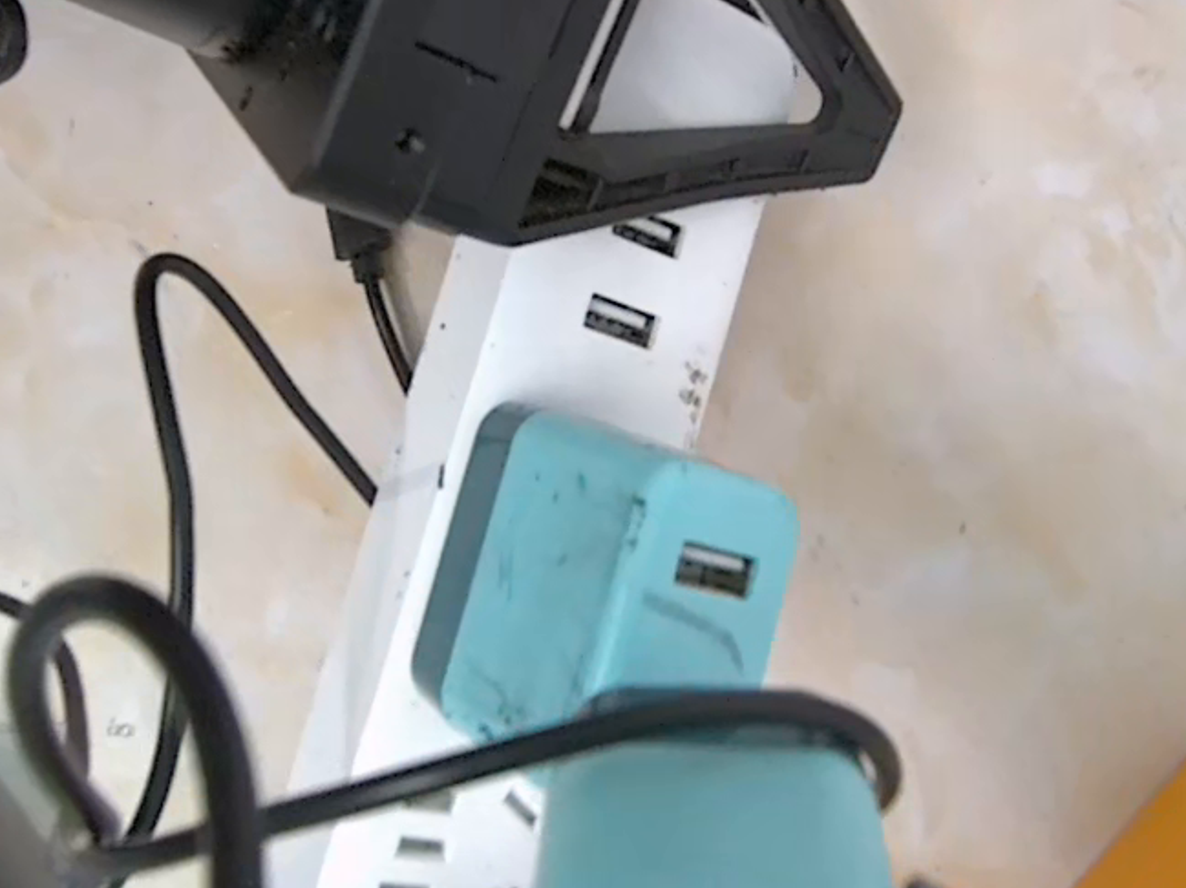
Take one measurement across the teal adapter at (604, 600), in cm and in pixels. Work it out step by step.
True span ~ 4.7 cm
Edge pixels: (442, 555), (769, 646)
Apparent span = sqrt((769 - 442)**2 + (646 - 555)**2) = 339 px
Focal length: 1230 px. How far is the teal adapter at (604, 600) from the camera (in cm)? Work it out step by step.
Depth = focal length * true span / apparent span = 1230 * 4.7 / 339 = 17.1 cm
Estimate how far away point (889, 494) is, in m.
0.244
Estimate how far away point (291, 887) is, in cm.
16.7
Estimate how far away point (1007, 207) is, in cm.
25.9
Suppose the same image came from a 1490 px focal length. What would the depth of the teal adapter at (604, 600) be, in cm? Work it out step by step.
Depth = focal length * true span / apparent span = 1490 * 4.7 / 339 = 20.7 cm
